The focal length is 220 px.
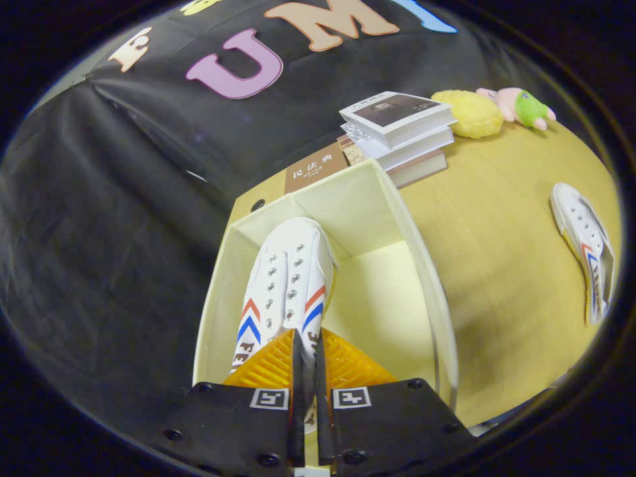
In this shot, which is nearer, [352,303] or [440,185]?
[352,303]

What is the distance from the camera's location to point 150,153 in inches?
24.79

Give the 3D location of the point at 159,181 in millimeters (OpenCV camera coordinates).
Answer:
(-623, -267, 667)

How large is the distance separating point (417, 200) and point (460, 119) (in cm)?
24.0

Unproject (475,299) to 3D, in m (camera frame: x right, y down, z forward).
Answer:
(0.189, 0.080, 0.200)

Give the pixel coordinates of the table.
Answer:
(503,264)

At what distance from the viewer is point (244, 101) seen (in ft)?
2.064

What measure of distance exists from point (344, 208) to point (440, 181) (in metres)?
0.236

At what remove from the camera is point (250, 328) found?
0.153 metres

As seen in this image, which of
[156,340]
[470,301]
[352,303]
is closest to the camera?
[470,301]

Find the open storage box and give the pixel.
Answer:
[444,311]

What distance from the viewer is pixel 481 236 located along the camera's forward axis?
0.241m

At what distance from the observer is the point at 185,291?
64.6cm

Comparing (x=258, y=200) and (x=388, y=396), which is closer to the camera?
(x=388, y=396)

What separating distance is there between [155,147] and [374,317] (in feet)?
3.390

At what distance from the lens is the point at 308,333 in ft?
0.422

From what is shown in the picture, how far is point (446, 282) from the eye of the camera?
236mm

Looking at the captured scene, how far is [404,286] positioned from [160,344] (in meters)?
0.712

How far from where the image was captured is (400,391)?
0.061 m
